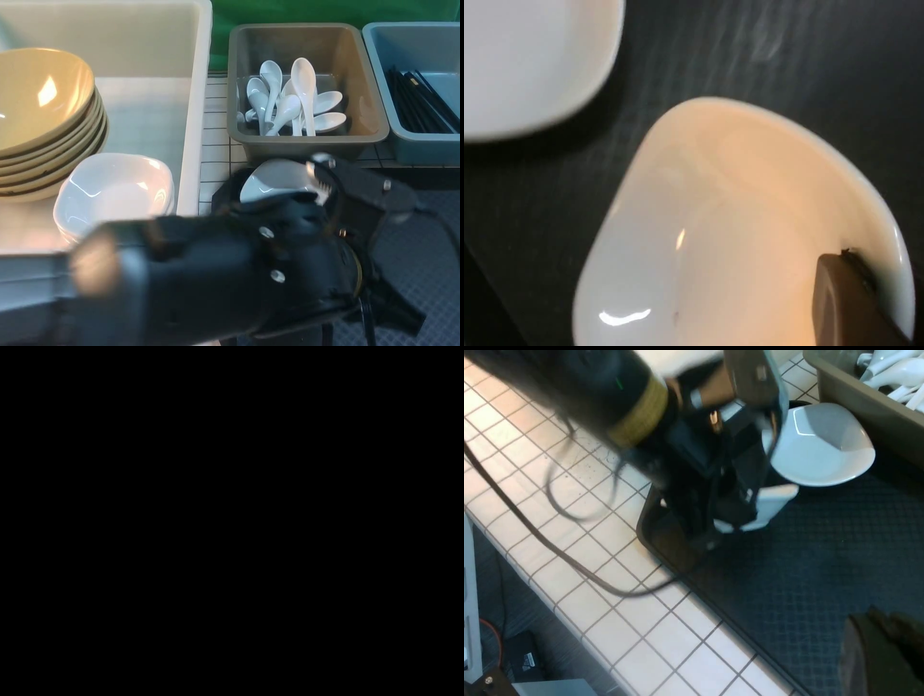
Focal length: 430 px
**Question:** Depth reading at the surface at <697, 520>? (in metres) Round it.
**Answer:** Maybe 0.35m.

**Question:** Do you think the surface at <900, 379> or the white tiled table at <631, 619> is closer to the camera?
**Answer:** The white tiled table at <631, 619>, it seems.

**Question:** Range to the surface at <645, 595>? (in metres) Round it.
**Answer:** 0.48m or so.

